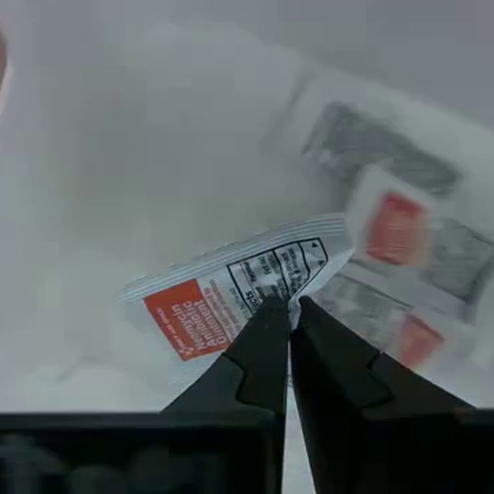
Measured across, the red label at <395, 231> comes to 17 mm.
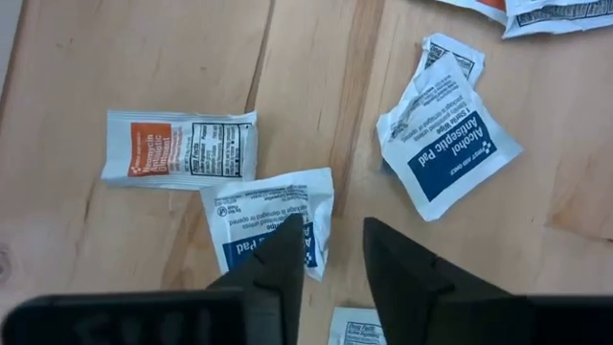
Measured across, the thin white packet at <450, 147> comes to 46 mm.
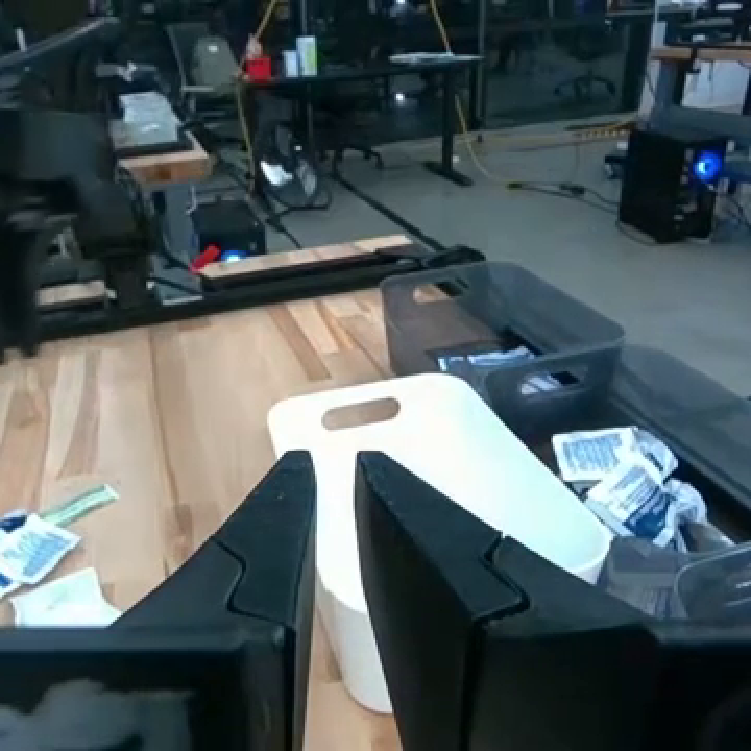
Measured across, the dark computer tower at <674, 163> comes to 405 mm.
